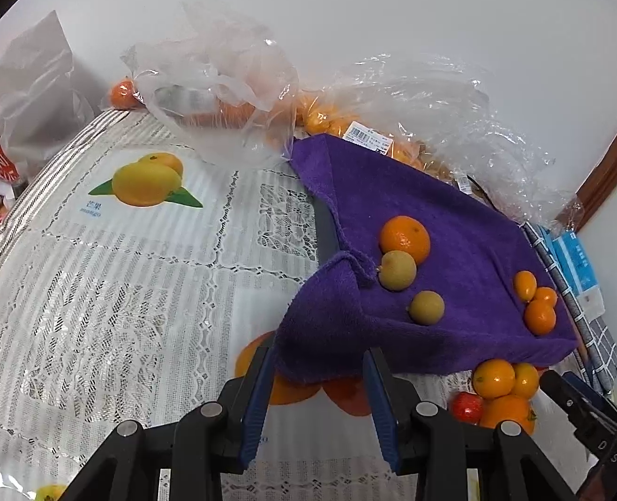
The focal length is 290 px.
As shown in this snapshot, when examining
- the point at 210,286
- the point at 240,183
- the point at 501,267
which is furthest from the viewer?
the point at 501,267

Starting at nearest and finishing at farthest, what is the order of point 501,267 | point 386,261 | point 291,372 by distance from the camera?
point 291,372 < point 386,261 < point 501,267

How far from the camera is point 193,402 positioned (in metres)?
0.110

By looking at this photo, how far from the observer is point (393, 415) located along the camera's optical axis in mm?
70

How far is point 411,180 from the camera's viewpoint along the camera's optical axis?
0.986 feet

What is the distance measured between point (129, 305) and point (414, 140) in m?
0.388

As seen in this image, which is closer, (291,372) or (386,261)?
(291,372)

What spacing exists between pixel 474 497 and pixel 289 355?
0.506 ft

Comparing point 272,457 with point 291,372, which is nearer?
point 272,457

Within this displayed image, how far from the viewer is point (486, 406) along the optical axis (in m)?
0.148

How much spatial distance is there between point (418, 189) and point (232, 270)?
0.770 ft

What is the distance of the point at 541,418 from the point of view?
0.168 m

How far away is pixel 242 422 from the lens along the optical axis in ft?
0.221

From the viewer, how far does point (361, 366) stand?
0.460ft

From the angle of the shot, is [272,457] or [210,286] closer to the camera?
[272,457]

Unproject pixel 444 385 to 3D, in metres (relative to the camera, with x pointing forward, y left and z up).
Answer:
(0.164, -0.093, -0.090)

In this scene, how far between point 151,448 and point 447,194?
356mm

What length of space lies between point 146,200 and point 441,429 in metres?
0.209

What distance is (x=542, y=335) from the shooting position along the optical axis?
0.228m

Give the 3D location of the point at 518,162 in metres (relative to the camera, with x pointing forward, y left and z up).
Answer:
(0.403, -0.375, 0.172)

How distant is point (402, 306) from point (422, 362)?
0.155 ft

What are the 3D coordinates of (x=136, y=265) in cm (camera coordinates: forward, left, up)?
(14.5, 9.9, -0.6)

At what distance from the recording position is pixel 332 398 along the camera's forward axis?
135 mm
